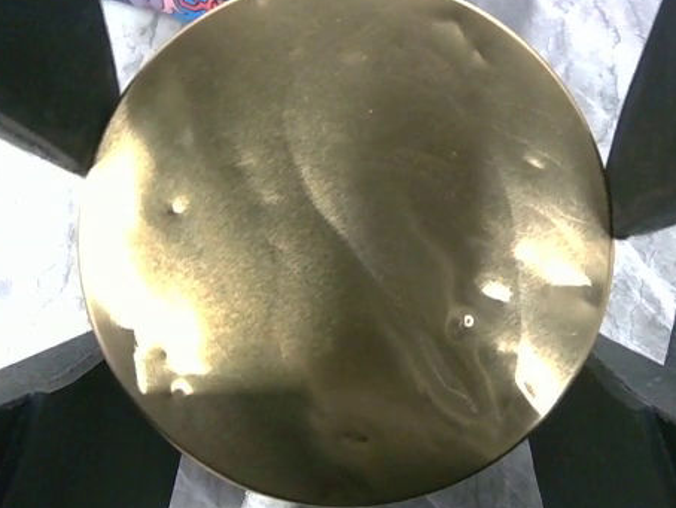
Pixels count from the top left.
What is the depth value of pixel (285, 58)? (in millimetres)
Its depth is about 91 millimetres.
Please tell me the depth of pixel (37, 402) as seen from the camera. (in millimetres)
81 millimetres.
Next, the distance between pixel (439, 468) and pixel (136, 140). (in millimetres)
roughly 66 millimetres
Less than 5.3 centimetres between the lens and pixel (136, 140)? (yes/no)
No
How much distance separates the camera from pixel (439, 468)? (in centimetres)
About 8.3 centimetres from the camera.
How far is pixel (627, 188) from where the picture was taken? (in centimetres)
Roughly 7.7 centimetres from the viewpoint.
